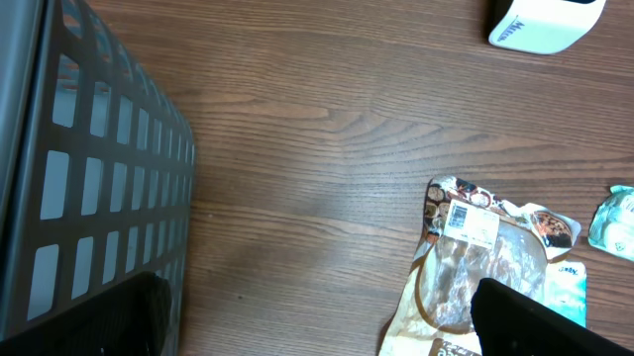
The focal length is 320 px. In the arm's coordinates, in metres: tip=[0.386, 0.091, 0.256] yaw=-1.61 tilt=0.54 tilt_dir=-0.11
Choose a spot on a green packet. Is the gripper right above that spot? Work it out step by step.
Green packet: pixel (610, 237)
Where the gripper would land: (307, 229)
Offset right in the picture ≈ 0.325 m
Offset up in the picture ≈ -0.006 m
Picture right, in the arm's axes = (cos(yaw), sin(yaw)) = (cos(-1.61), sin(-1.61)) = (-0.039, -0.999)
Picture up, in the arm's axes = (-sin(yaw), cos(yaw)) = (0.999, -0.039)
Move = offset right × picture right + offset up × picture up = 0.325 × (-0.039, -0.999) + (-0.006) × (0.999, -0.039) = (-0.019, -0.324) m
Target = tip + move = (0.386, 0.091) + (-0.019, -0.324) = (0.367, -0.233) m
Distance to move = √((-0.019)² + (-0.324)²) = 0.325 m
Lined up (within 0.02 m)? 0.325 ≥ 0.02, so no
